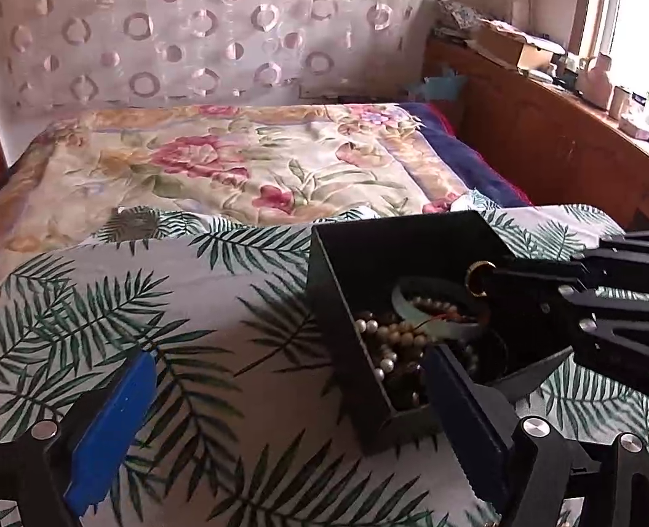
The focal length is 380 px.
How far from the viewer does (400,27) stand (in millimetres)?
1810

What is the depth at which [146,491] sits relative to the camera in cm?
15.3

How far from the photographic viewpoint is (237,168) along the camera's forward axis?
37.04 inches

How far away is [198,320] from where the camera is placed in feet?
0.784

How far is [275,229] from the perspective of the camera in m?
0.316

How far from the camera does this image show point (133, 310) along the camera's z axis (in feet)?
0.776

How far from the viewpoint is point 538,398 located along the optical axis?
0.712ft

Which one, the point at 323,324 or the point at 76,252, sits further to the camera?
the point at 76,252

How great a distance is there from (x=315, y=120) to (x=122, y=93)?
1159 millimetres

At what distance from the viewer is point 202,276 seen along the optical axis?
0.877ft

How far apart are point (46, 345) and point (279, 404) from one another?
164 mm

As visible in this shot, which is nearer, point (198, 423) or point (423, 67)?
point (198, 423)

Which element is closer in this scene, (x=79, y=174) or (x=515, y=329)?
(x=515, y=329)

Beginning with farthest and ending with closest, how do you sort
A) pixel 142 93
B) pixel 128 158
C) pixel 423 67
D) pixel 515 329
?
pixel 423 67, pixel 142 93, pixel 128 158, pixel 515 329

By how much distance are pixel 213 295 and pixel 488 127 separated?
1.801 metres

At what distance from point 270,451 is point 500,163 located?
5.880 feet

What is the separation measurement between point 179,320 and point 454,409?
0.196 meters

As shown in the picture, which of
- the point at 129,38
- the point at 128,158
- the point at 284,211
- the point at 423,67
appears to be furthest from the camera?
the point at 423,67

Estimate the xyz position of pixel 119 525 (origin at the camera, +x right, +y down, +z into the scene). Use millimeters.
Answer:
(-98, 134, 135)

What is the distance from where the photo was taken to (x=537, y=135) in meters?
1.382

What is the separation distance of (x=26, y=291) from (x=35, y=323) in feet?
0.123

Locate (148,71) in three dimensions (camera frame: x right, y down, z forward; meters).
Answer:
(-0.881, -0.983, 1.595)

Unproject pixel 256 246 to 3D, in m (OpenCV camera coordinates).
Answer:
(-0.054, -0.014, 0.297)
